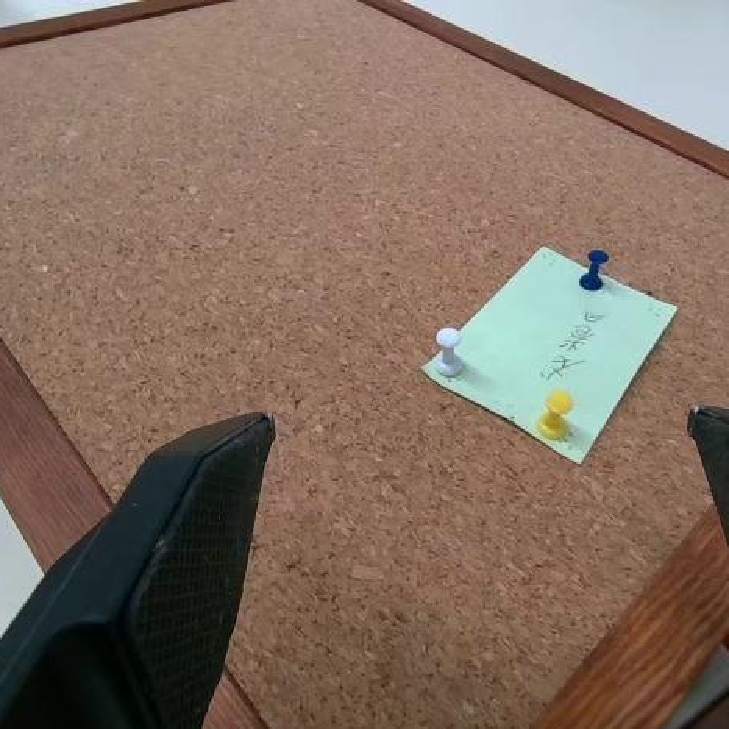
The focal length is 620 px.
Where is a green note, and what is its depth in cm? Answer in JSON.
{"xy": [545, 336], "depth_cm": 18.7}
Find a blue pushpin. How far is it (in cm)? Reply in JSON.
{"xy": [590, 281], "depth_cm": 20.6}
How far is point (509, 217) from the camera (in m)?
0.228
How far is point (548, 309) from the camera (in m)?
0.195
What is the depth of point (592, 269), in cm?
20.3
